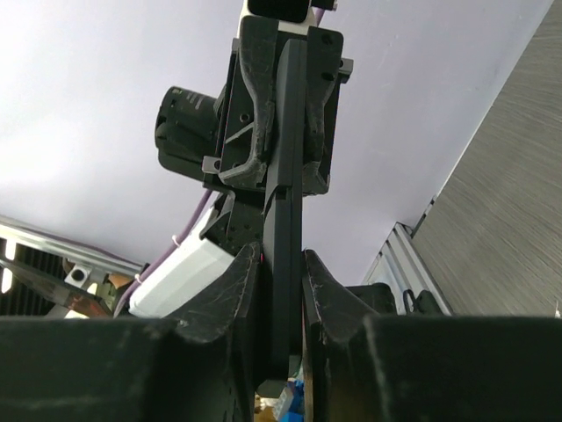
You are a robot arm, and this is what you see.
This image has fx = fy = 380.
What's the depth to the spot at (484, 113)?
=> It's about 65 cm away.
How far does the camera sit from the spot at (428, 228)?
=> Maybe 64 cm.
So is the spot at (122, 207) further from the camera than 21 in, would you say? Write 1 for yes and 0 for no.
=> 1
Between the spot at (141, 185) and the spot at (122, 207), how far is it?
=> Somewhere around 7 cm.
